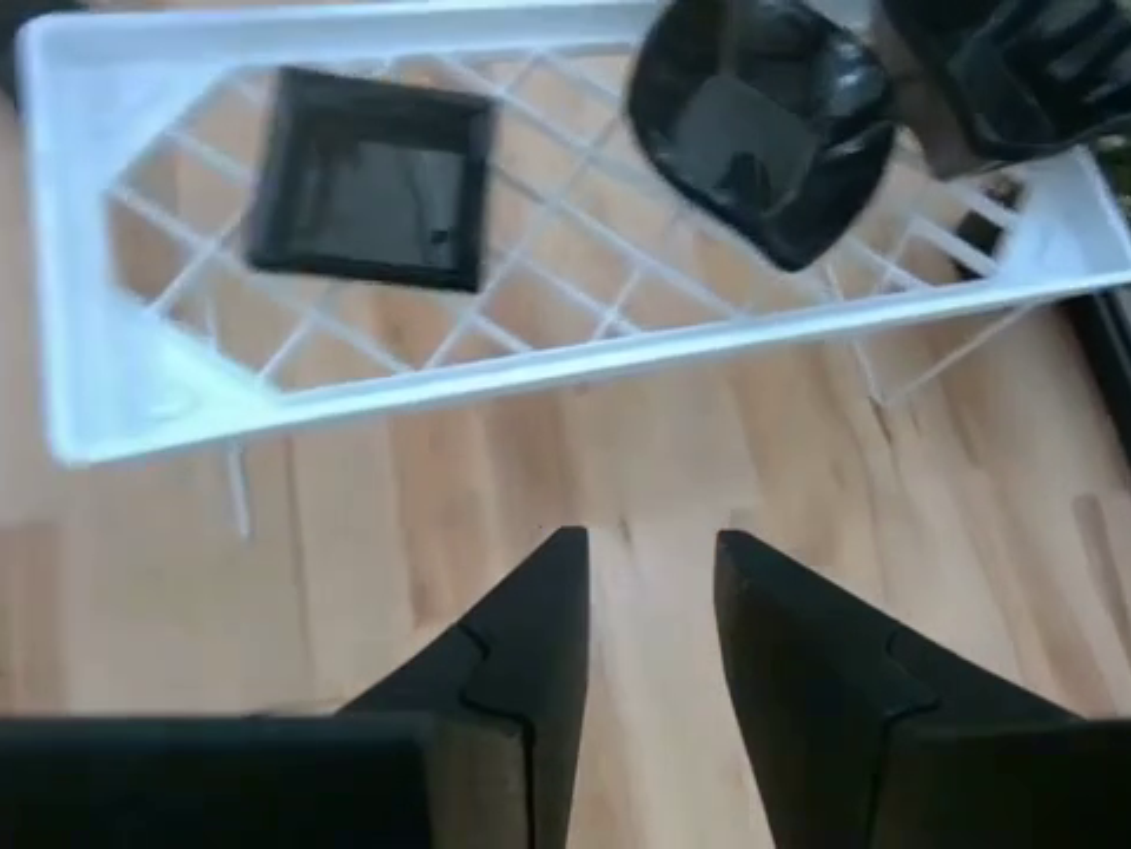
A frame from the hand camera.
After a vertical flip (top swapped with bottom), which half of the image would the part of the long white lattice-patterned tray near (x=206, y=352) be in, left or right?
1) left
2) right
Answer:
1)
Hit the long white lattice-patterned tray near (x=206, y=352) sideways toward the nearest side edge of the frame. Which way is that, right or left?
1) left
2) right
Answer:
1)
